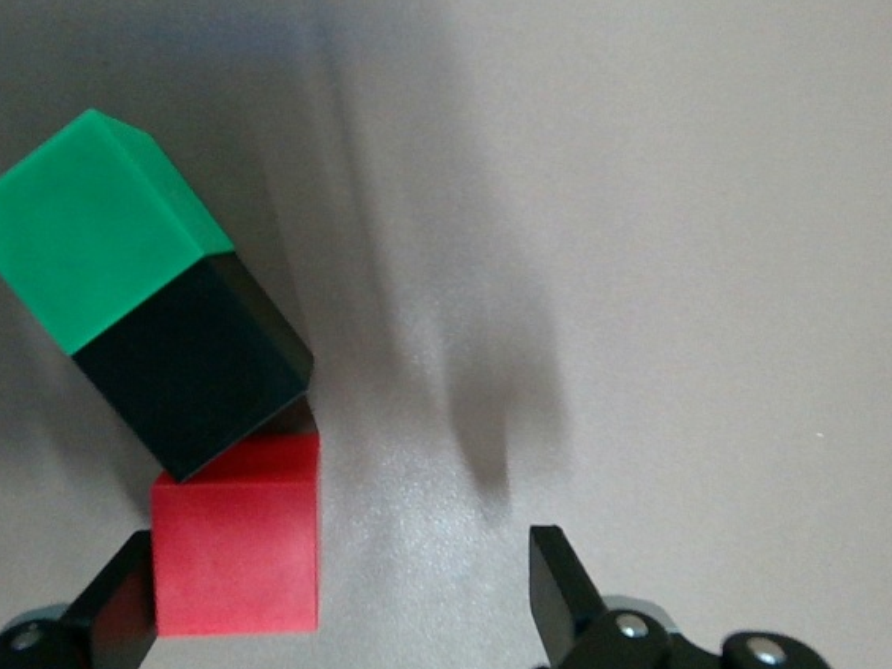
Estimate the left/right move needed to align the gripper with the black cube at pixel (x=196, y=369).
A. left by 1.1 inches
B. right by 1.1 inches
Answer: A
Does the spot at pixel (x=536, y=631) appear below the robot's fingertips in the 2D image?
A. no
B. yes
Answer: B
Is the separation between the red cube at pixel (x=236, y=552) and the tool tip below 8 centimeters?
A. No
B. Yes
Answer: B
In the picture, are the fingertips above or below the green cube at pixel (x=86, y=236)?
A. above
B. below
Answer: B
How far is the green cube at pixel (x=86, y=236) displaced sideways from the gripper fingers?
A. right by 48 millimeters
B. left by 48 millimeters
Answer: B
